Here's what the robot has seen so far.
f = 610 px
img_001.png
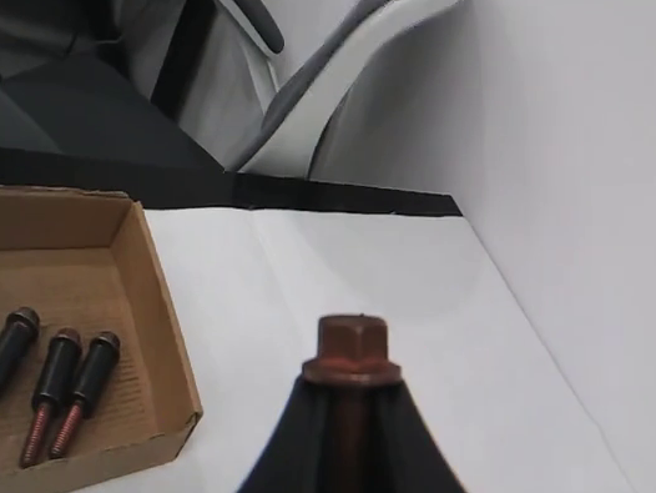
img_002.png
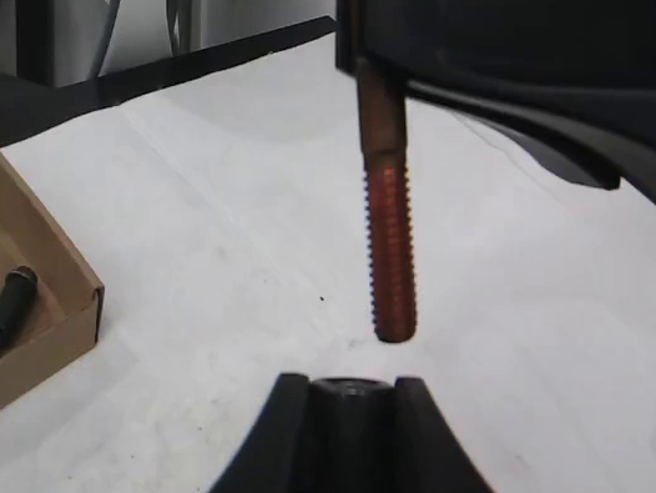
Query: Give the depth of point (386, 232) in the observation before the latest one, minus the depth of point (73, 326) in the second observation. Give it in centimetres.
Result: 24.4 centimeters.
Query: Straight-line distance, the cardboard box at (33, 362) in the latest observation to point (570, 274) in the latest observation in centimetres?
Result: Approx. 39.3 centimeters.
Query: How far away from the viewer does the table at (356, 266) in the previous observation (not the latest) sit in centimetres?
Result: Approx. 51.5 centimeters.
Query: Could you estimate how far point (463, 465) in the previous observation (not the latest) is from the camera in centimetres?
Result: Approx. 41.8 centimeters.
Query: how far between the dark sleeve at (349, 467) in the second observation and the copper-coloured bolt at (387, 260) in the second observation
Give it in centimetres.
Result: Approx. 3.3 centimeters.
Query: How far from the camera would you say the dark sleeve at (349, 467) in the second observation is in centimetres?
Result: Approx. 9.8 centimeters.
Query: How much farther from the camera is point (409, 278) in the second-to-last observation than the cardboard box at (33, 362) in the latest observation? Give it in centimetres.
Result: 22.2 centimeters.
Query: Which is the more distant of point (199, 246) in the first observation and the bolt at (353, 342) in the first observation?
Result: Point (199, 246) in the first observation.
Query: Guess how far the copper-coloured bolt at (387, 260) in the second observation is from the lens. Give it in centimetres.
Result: Approx. 10.2 centimeters.
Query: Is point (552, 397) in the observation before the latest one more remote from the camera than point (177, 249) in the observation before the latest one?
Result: Yes.
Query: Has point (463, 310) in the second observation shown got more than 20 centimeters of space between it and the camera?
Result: Yes.
